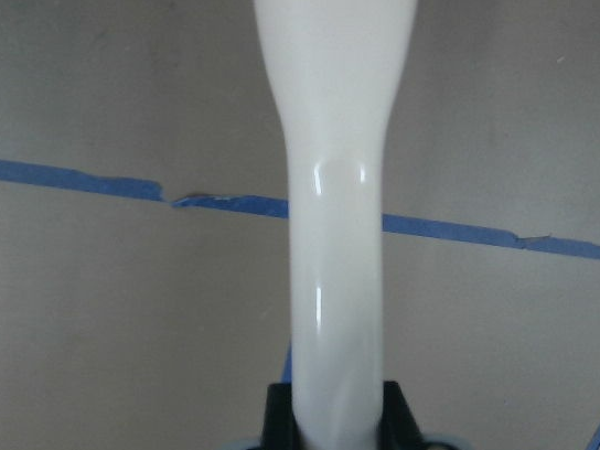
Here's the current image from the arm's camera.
Input: If you measured from the camera, would the point at column 488, row 297 or the point at column 258, row 45 be closer? Reply in plain English.
Output: Going with the point at column 258, row 45.
Input: Is the point at column 527, row 388 or the point at column 464, row 261 the nearer one? Reply in plain English.
Output: The point at column 464, row 261 is nearer the lens.
Input: Say which is nearer to the lens: the point at column 47, row 225 or the point at column 293, row 84. Reply in plain English.
Output: The point at column 293, row 84, I think.
Input: How far into the scene is the point at column 402, row 293, counting from the camera? Reply in plain English.
Output: The point at column 402, row 293 sits about 11.3 inches away.
Input: Give me the direct distance from the point at column 402, row 293 to the point at column 258, row 45. Reply in plain English.
Output: Somewhere around 6.0 inches.
